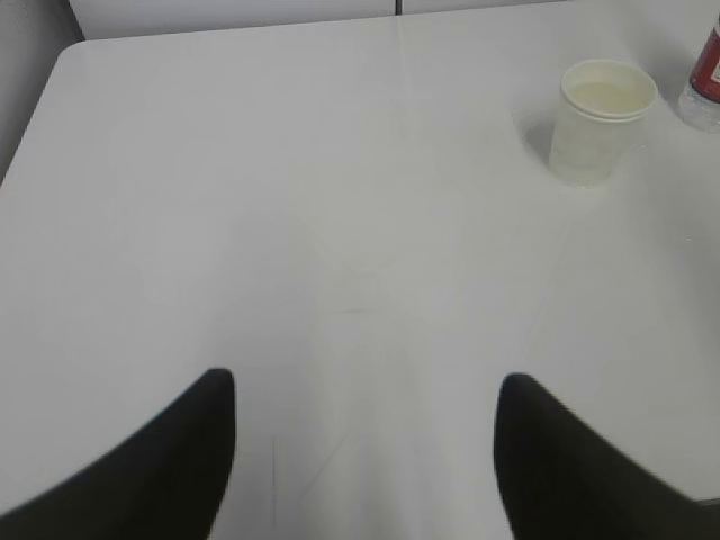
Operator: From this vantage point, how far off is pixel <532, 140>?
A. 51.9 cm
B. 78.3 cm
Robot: A. 51.9 cm
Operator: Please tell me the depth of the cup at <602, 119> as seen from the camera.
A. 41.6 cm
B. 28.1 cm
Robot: A. 41.6 cm
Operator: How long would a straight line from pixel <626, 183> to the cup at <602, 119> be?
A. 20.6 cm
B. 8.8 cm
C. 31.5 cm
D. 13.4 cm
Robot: B. 8.8 cm
